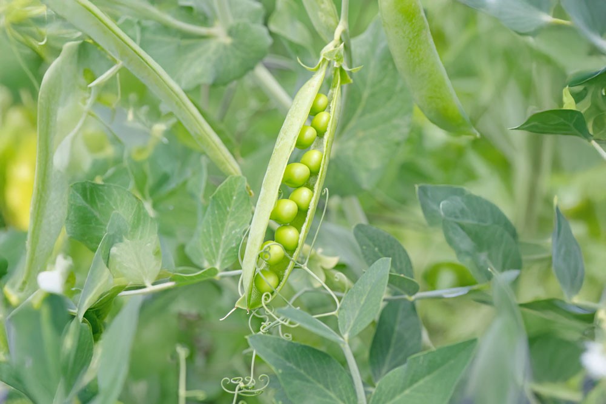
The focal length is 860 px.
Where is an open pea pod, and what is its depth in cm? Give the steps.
Position in the image: (276, 182)
Edge pixels: (248, 307), (326, 62)
Apparent span = √((326 − 248)² + (307 − 62)²) = 257 px
True span ≈ 8.2 cm
Depth = focal length × true span ÷ apparent span = 860 × 8.2 ÷ 257 = 27.4 cm
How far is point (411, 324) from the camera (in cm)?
31.2
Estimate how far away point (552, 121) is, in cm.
29.1
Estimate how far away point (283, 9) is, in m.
0.368
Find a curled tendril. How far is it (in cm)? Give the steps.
Position in the image: (245, 385)
Edge pixels: (221, 387), (268, 384)
Apparent span = √((268 − 221)² + (387 − 384)²) = 47 px
True span ≈ 1.7 cm
Depth = focal length × true span ÷ apparent span = 860 × 1.7 ÷ 47 = 31.1 cm
